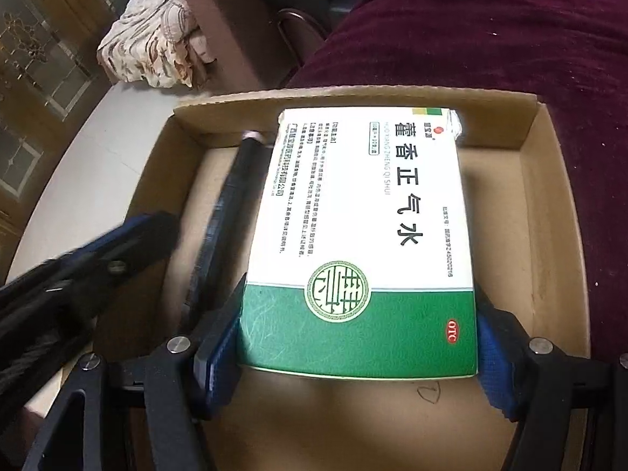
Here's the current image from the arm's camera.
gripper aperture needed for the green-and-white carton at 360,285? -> About 66mm, judging by the image.
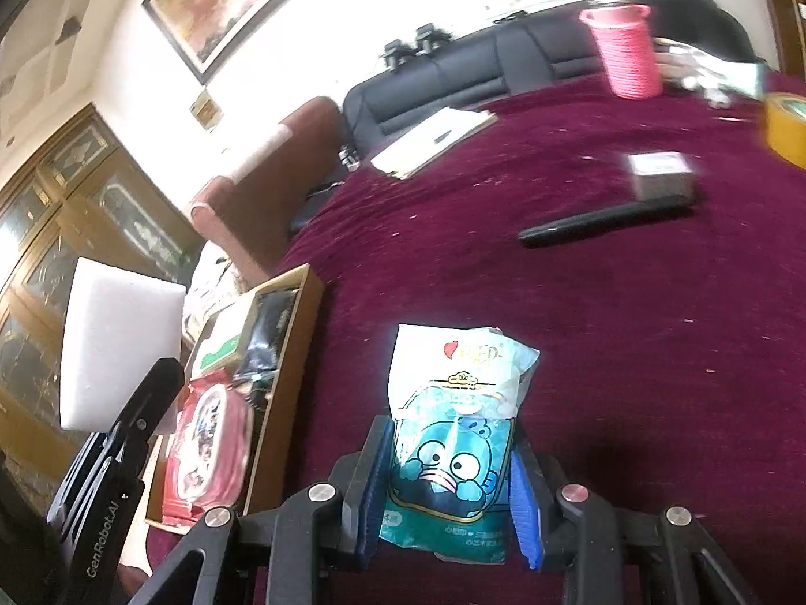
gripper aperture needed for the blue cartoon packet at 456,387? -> About 34mm, judging by the image.
